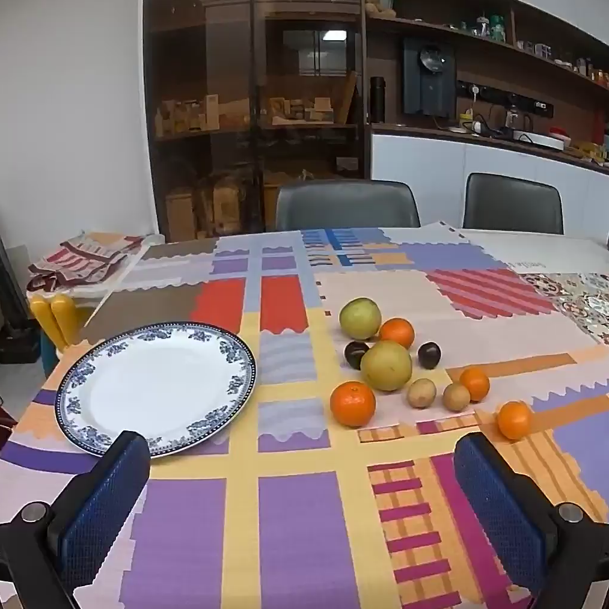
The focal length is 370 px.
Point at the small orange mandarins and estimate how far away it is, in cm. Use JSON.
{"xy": [353, 403], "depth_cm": 30.7}
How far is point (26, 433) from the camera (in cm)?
29.3
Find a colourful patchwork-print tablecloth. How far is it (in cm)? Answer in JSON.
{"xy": [294, 522], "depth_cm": 24.0}
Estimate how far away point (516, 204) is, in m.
0.993
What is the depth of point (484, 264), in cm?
66.1
